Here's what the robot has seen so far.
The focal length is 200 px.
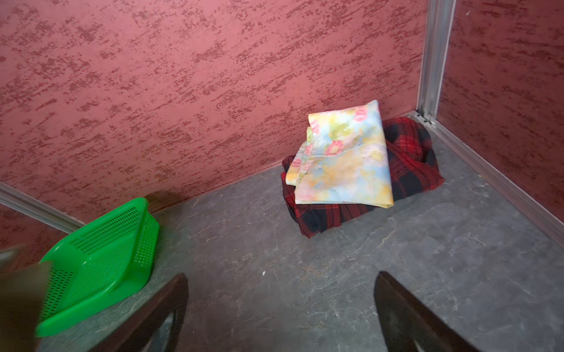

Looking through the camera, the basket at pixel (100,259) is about 63.9 centimeters away.
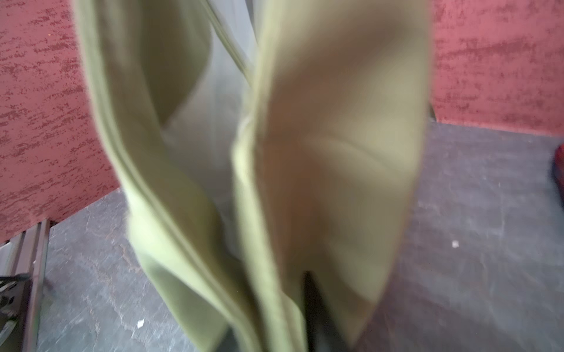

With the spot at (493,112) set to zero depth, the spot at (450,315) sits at -18.9 centimeters.
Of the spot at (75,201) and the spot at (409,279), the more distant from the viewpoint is the spot at (75,201).
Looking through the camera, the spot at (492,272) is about 20.8 centimeters away.
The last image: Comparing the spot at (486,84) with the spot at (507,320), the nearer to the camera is the spot at (507,320).
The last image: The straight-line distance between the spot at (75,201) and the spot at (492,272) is 83.3 centimeters.
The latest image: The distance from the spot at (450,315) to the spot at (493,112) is 38.9 centimeters.
